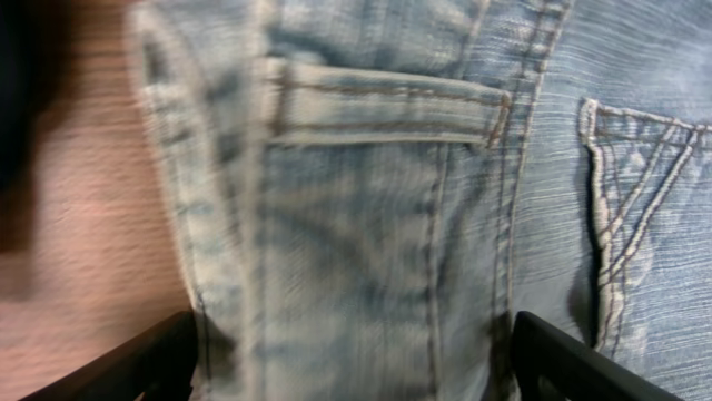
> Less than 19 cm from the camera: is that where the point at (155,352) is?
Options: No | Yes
Yes
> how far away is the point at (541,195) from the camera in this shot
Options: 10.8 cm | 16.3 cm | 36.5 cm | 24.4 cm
10.8 cm
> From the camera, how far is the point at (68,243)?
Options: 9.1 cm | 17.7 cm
9.1 cm
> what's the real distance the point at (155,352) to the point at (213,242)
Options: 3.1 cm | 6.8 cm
3.1 cm
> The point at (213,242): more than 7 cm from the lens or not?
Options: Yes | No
Yes
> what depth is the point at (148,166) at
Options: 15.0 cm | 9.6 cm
9.6 cm
